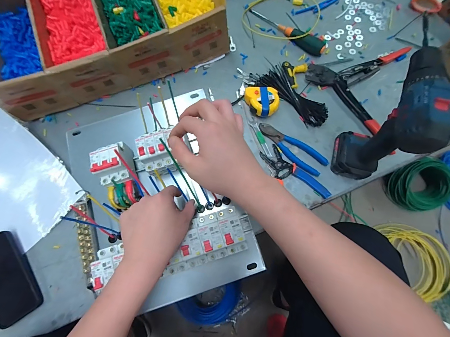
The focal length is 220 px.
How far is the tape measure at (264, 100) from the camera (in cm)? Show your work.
Edges: (244, 99), (279, 99)
True size across the view ~ 8.0 cm
Size in the image = 279 - 244 = 35 px
Depth = focal length * true size / size in the image = 220 * 8.0 / 35 = 50.3 cm
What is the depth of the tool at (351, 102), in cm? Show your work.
Edges: (305, 79), (411, 48)
True size across the view ~ 25.8 cm
Size in the image = sqrt((411 - 305)**2 + (79 - 48)**2) = 110 px
Depth = focal length * true size / size in the image = 220 * 25.8 / 110 = 51.6 cm
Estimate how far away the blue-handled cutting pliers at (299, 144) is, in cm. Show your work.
Edges: (259, 128), (319, 172)
True size across the view ~ 16.1 cm
Size in the image = sqrt((319 - 259)**2 + (172 - 128)**2) = 74 px
Depth = focal length * true size / size in the image = 220 * 16.1 / 74 = 47.9 cm
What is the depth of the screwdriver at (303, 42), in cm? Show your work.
Edges: (249, 9), (323, 51)
True size across the view ~ 21.5 cm
Size in the image = sqrt((323 - 249)**2 + (51 - 9)**2) = 85 px
Depth = focal length * true size / size in the image = 220 * 21.5 / 85 = 55.6 cm
